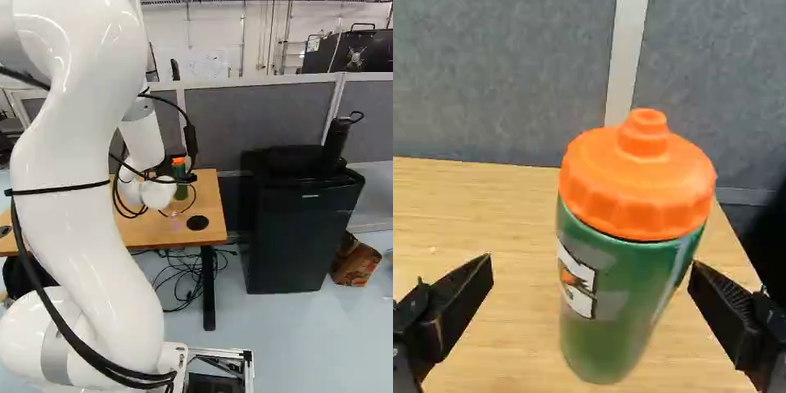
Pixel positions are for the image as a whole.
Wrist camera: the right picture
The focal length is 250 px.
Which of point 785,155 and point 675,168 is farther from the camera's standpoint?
point 785,155

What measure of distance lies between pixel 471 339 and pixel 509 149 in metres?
0.341

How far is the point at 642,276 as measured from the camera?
0.113 metres

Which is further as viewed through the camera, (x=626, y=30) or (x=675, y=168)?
(x=626, y=30)

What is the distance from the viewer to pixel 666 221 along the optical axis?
9.7 centimetres

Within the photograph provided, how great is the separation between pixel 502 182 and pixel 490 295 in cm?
20.8

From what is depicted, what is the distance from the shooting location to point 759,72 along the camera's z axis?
0.394 m

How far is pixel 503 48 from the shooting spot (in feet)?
1.263

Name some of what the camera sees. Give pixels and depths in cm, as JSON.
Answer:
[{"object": "green bottle", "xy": [607, 318], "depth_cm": 13.9}]

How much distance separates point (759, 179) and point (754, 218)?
10.9 centimetres

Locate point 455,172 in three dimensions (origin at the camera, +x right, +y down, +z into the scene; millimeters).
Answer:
(-235, -42, 445)

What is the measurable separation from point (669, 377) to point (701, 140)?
15.18 inches

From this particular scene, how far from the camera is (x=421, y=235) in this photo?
33.3cm

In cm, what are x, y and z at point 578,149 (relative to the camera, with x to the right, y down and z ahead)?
(-0.5, -2.1, 11.5)

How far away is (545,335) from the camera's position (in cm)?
24.8

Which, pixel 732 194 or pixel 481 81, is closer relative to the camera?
pixel 481 81

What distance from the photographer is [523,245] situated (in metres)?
0.332

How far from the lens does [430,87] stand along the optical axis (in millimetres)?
421
